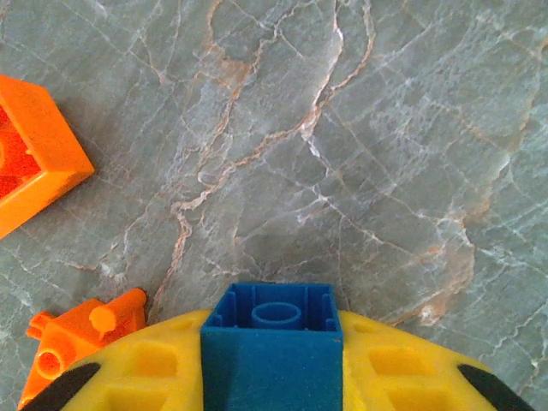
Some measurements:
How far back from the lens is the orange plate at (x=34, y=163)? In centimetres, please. Maybe 9.6 centimetres.
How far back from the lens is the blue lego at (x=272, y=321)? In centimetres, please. Maybe 7.9 centimetres.
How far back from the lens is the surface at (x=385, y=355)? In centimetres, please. Maybe 7.0 centimetres.
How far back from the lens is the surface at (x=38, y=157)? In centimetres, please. Maybe 8.8 centimetres.
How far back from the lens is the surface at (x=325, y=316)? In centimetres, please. Maybe 8.7 centimetres.
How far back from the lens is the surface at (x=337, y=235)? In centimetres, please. Maybe 10.0 centimetres.
